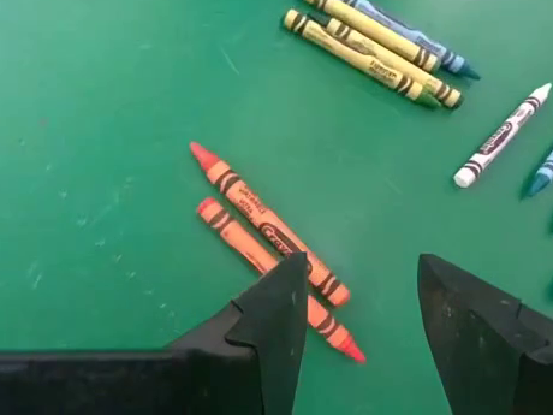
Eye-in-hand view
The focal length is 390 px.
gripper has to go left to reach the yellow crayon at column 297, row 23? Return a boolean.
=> True
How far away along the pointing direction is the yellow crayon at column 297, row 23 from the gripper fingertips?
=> 11.3 centimeters
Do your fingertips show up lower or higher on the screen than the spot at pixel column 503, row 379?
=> Higher
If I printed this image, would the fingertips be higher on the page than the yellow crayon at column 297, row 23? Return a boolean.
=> False
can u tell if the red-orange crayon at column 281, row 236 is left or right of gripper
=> Left
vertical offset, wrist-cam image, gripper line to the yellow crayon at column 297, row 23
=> Up 7.3 centimeters
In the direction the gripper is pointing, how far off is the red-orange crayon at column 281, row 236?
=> 5.0 centimeters
